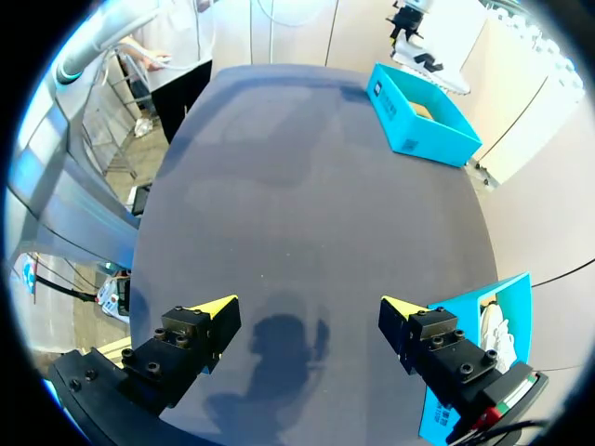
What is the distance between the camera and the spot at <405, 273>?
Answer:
Around 14.2 in.
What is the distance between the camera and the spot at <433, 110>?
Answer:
Around 23.3 in.
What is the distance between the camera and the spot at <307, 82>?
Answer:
Around 23.6 in.
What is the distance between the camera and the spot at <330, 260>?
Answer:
Around 14.0 in.
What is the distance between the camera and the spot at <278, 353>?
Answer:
Around 11.2 in.
